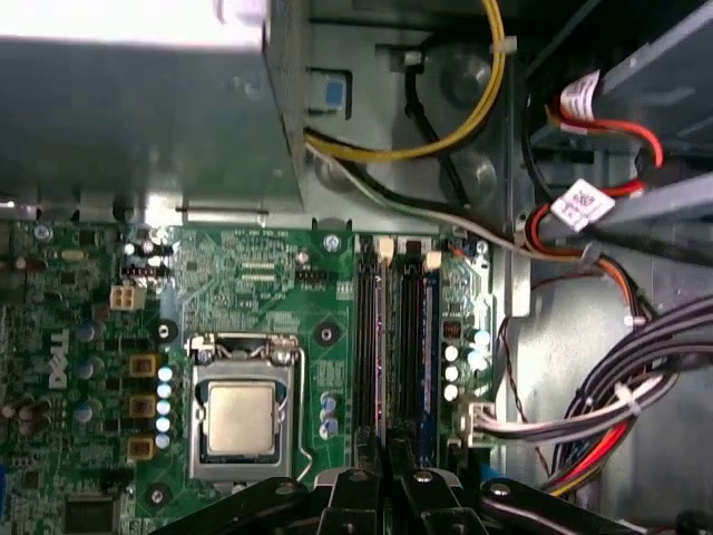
Question: Say the processor at (241, 419) is blown rightward. Does it drift toward the edge or the middle of the image?
Answer: The middle.

Question: Would a gripper nudging the processor at (241, 419) straight to the image's closest side edge push it right or left?
Answer: Left.

